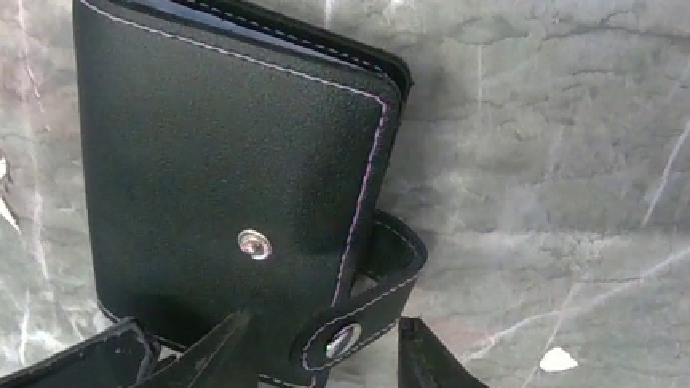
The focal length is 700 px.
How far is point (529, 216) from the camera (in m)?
0.16
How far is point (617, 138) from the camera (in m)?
0.14
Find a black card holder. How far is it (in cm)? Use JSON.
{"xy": [241, 106], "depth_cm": 14.3}
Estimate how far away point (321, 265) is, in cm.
16.3
